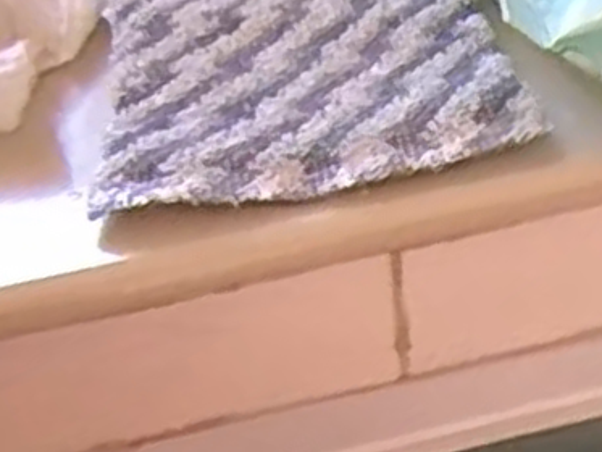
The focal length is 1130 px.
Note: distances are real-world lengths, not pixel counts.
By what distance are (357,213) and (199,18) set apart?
0.068 metres

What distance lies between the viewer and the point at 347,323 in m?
0.246

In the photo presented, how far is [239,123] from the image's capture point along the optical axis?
0.770ft

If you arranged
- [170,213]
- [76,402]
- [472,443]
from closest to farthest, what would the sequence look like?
[170,213] < [76,402] < [472,443]

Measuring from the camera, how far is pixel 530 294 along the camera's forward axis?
0.830ft

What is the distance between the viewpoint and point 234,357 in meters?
0.247

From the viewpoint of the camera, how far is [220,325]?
0.239 metres

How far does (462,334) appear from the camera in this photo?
0.258 meters

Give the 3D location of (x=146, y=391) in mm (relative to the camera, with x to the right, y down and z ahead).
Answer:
(-33, 35, 250)

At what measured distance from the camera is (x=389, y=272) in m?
0.236

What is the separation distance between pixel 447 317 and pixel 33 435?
0.306ft

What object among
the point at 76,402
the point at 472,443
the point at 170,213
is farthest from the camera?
the point at 472,443

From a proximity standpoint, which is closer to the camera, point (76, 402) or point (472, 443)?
point (76, 402)

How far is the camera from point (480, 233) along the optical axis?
234mm

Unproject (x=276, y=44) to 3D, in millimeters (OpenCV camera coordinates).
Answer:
(-5, -41, 255)

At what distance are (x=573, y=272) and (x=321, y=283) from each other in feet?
0.193

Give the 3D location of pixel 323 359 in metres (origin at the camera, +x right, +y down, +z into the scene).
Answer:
(0.005, 0.029, 0.253)

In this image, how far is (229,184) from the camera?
0.225 metres

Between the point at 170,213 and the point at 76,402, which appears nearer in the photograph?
the point at 170,213

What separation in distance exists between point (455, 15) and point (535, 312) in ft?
0.230

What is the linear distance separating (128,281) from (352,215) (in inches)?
1.79

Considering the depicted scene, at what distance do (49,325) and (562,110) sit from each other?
111 mm
